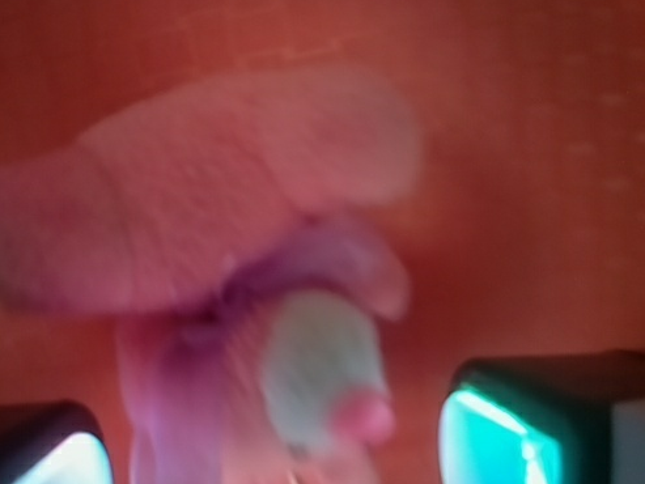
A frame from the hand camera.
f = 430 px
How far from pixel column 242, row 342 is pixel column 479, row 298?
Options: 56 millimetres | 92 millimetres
56 millimetres
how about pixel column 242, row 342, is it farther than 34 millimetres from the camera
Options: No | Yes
Yes
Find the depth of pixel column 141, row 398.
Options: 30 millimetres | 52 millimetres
52 millimetres
